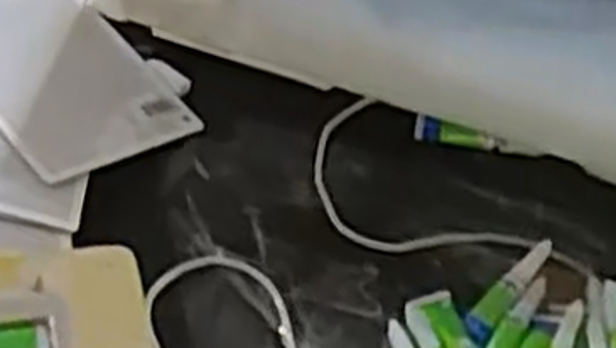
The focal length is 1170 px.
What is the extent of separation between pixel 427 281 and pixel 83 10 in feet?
0.879

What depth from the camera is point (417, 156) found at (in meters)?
0.699

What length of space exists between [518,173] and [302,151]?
133 mm

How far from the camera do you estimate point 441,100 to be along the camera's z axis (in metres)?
0.558

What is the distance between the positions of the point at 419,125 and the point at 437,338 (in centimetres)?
14.3

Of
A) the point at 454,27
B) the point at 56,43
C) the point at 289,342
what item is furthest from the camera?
the point at 56,43

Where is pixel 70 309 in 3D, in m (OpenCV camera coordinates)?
(-0.111, 0.063, 0.546)

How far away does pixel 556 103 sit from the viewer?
0.544 meters

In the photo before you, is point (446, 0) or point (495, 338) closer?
point (446, 0)

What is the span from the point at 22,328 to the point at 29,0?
246 millimetres

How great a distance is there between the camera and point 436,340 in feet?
2.002

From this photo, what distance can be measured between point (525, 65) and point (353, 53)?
80 millimetres

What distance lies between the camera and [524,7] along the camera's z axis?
1.795 feet

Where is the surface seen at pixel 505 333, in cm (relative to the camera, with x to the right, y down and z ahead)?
(10.3, 8.3, 62.4)

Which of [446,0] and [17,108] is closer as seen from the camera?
[446,0]

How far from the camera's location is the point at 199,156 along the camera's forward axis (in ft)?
2.193

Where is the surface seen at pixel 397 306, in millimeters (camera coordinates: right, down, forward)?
(48, 70, 632)

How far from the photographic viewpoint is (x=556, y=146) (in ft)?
1.826

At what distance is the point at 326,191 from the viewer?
67.1 cm

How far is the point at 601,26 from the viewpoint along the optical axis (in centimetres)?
54.8

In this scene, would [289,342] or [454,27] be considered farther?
[289,342]

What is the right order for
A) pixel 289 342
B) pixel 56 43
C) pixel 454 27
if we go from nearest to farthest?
pixel 454 27 → pixel 289 342 → pixel 56 43

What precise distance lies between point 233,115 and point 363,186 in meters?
0.089
